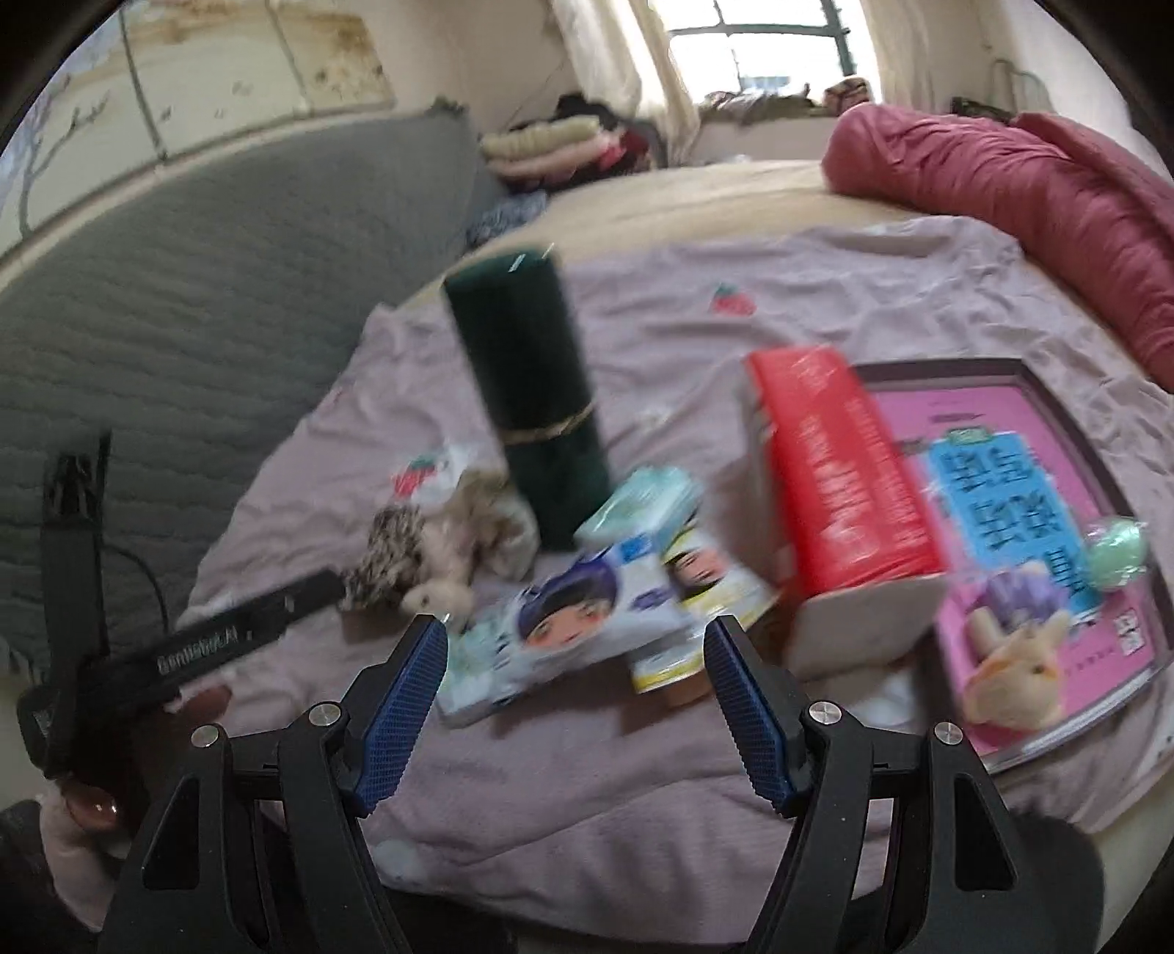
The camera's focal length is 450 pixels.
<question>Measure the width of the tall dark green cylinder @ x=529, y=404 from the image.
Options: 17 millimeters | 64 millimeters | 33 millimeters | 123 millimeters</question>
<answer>64 millimeters</answer>
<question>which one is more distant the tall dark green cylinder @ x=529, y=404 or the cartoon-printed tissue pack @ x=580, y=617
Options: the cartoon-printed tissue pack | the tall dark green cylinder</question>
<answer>the tall dark green cylinder</answer>
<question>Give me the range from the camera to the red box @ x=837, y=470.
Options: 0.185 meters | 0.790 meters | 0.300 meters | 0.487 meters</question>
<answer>0.185 meters</answer>
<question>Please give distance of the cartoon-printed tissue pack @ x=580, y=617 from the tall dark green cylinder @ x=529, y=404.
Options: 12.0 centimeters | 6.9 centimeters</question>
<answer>12.0 centimeters</answer>
